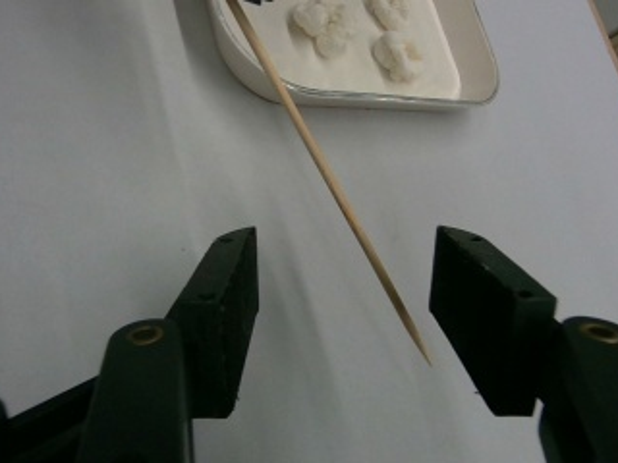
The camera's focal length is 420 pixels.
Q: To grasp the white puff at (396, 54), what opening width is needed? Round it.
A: about 2 cm
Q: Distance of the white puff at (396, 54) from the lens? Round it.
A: about 18 cm
